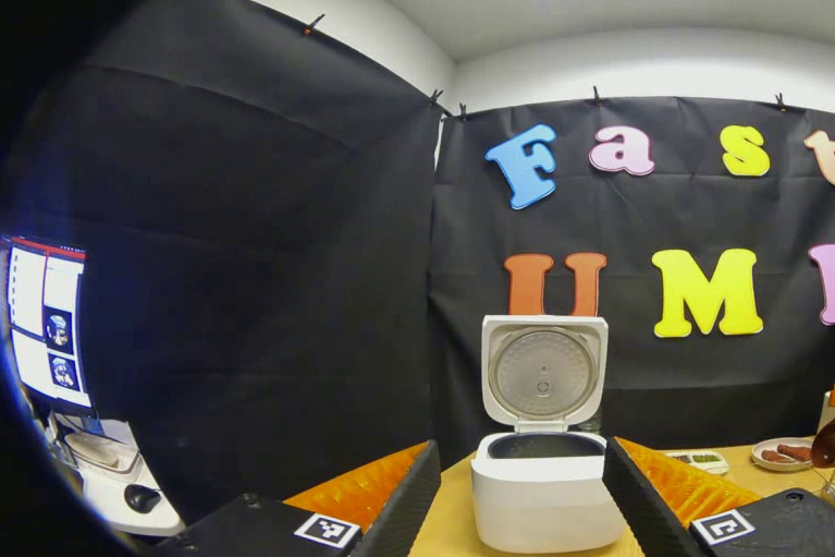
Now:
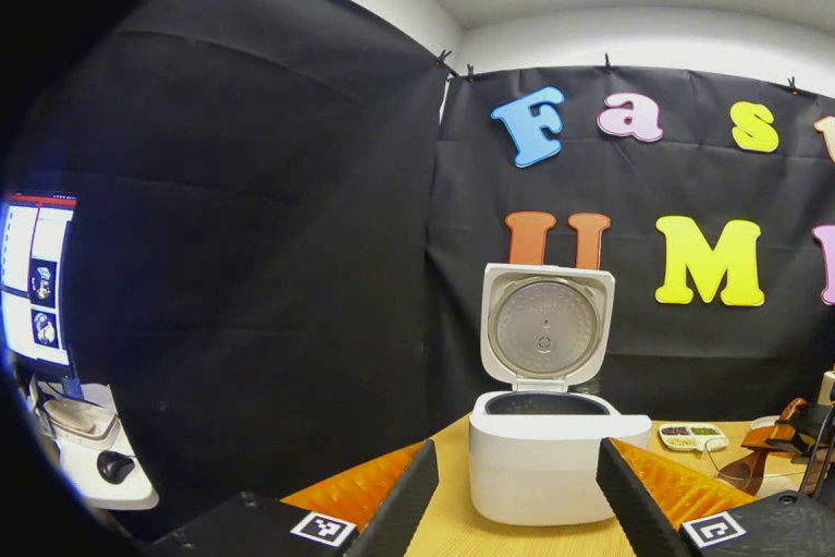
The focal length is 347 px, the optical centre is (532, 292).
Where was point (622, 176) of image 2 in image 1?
[616, 212]
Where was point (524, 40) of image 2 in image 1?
[514, 74]
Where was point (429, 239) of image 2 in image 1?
[431, 284]
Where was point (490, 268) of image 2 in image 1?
[487, 320]
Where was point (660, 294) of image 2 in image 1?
[658, 329]
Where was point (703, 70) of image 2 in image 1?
[691, 95]
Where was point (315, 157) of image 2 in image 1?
[315, 206]
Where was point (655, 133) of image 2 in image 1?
[647, 166]
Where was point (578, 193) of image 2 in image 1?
[574, 232]
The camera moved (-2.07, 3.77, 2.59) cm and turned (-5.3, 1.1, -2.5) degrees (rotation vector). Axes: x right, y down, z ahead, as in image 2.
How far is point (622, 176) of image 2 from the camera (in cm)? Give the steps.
Same point in image 1: (616, 212)
Lens distortion: too large to triangulate
Depth ≈ 100.2 cm
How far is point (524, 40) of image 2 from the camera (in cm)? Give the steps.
Same point in image 1: (514, 74)
Lens distortion: too large to triangulate
Depth ≈ 149.6 cm
